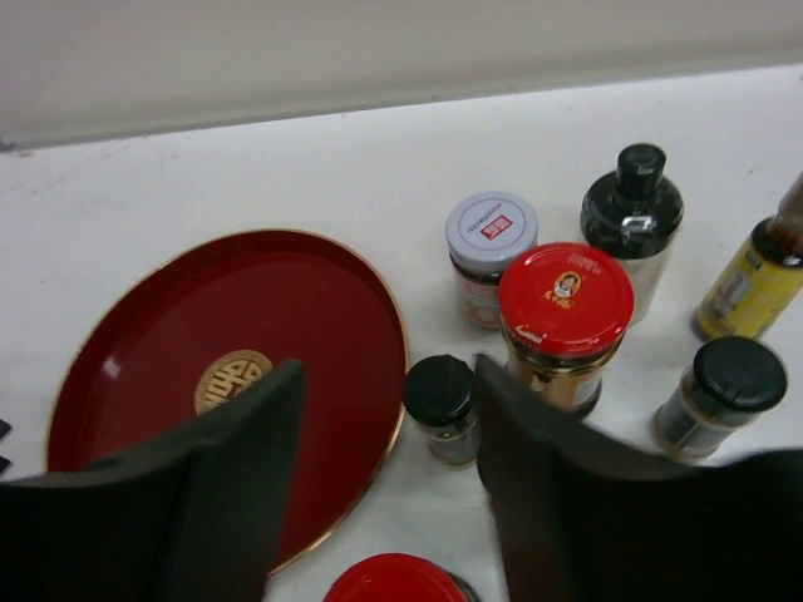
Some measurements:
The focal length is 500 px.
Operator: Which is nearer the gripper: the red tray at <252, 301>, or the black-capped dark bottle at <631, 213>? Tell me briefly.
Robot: The black-capped dark bottle is nearest.
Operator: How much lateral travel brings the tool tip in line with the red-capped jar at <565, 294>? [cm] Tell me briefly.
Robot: Looks like 8.6 centimetres right.
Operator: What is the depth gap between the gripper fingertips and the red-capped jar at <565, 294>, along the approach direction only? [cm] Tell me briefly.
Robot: Around 8.1 centimetres forward.
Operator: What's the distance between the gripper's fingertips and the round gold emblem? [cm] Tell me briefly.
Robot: Something like 29.8 centimetres.
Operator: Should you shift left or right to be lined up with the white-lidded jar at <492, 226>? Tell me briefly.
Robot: I'm going with right.
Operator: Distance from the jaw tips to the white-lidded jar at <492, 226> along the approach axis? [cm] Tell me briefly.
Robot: Approx. 17.0 centimetres.
